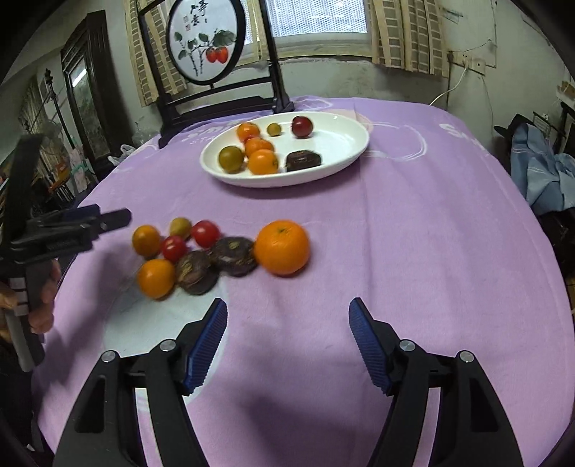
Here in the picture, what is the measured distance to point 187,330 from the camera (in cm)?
8.4

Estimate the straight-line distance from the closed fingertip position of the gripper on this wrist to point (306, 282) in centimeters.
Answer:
5.0

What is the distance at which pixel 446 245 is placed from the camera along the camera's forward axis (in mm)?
171

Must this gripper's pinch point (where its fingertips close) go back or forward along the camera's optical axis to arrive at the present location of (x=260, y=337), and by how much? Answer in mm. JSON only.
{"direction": "forward", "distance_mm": 23}

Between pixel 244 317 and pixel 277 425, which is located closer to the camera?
pixel 277 425

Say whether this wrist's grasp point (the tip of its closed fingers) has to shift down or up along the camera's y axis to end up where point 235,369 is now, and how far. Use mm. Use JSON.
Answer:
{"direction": "down", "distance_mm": 52}

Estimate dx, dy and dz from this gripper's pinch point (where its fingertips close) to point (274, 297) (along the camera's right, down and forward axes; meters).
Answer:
(-0.013, 0.005, 0.043)

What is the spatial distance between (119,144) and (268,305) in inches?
67.80

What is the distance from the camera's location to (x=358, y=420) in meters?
0.101

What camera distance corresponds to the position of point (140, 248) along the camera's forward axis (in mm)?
207

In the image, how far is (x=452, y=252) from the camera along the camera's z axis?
0.542 ft

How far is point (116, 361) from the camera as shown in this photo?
59 millimetres

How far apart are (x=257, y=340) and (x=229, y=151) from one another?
0.242m

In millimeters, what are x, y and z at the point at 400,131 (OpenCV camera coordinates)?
(200, -204, 322)

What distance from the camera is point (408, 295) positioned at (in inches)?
5.95

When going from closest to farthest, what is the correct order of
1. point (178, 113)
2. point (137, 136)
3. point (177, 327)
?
point (177, 327)
point (178, 113)
point (137, 136)

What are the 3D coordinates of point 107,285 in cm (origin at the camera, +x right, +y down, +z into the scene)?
(-22.6, 5.0, 20.4)

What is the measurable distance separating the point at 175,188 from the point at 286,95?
1.158 feet

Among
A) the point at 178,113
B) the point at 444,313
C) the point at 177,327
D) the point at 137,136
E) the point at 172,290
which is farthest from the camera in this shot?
the point at 137,136

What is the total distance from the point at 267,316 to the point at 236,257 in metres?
0.054

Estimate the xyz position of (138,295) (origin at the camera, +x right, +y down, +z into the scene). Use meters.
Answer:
(-0.158, 0.053, 0.190)

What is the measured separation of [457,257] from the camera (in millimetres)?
161

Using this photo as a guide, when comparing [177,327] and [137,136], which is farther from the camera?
[137,136]

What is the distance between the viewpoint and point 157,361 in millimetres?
63

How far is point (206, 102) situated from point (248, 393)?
1381 millimetres

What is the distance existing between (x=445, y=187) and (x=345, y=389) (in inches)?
9.95
